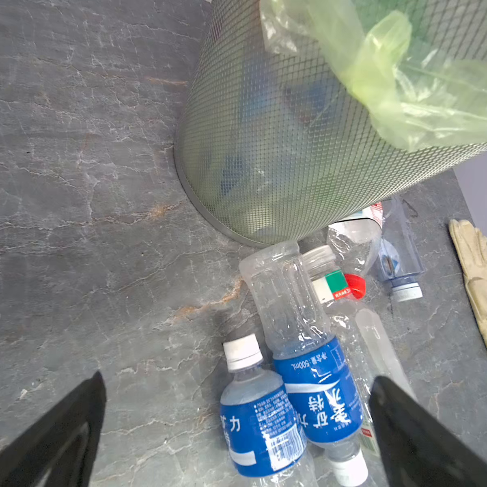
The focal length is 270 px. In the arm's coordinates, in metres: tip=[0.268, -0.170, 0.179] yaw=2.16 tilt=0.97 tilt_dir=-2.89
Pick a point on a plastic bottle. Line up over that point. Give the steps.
Plastic bottle: pixel (261, 428)
Where the gripper would land: (139, 384)
Offset right in the picture ≈ 0.081 m
Offset up in the picture ≈ -0.028 m
Picture right, in the arm's axes = (cos(yaw), sin(yaw)) = (cos(2.16), sin(2.16)) = (-0.556, 0.831)
Picture up, in the arm's axes = (-sin(yaw), cos(yaw)) = (-0.831, -0.556)
Move = offset right · picture right + offset up · picture up = 0.081 · (-0.556, 0.831) + (-0.028) · (-0.831, -0.556) = (-0.022, 0.083) m
Target = tip + move = (0.268, -0.170) + (-0.022, 0.083) = (0.246, -0.087) m
Length of the move = √((-0.022)² + 0.083²) = 0.086 m
Lined up already (within 0.02 m)? 0.086 ≥ 0.02, so no
